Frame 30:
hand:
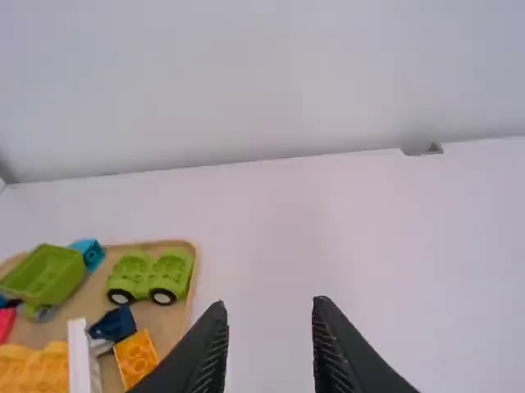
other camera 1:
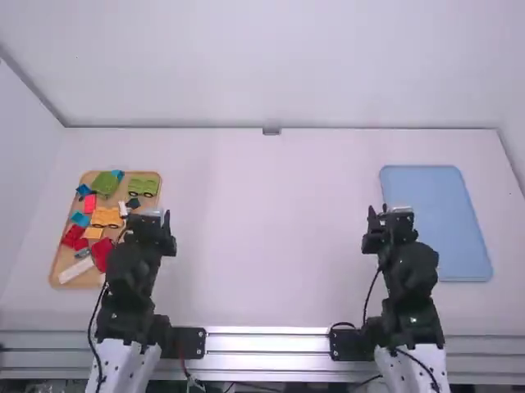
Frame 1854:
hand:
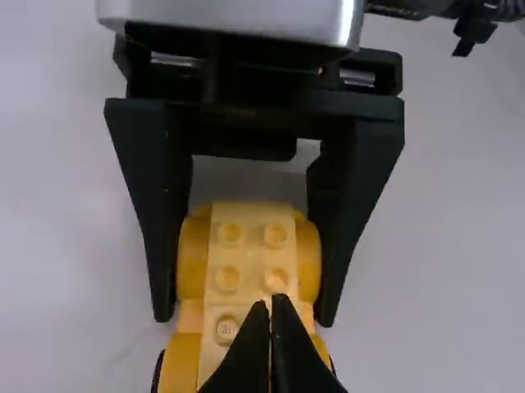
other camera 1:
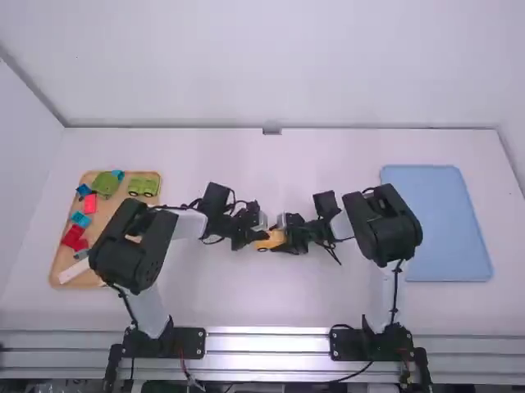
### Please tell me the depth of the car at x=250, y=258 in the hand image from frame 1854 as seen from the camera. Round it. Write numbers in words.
eleven centimetres

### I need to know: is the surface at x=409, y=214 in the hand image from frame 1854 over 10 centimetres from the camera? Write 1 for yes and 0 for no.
1

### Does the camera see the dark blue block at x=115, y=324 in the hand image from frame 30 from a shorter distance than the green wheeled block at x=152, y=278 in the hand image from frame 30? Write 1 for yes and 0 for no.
1

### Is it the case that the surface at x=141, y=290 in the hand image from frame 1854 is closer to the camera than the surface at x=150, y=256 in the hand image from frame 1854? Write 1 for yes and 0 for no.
0

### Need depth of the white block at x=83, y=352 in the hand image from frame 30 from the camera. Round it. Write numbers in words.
twenty-seven centimetres

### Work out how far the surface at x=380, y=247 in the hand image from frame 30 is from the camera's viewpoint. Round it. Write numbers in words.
thirty-nine centimetres

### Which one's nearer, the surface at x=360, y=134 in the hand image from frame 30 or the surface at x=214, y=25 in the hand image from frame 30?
the surface at x=214, y=25 in the hand image from frame 30

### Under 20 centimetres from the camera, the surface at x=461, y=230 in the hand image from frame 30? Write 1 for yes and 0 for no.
0

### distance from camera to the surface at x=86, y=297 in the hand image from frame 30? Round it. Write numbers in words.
thirty-seven centimetres

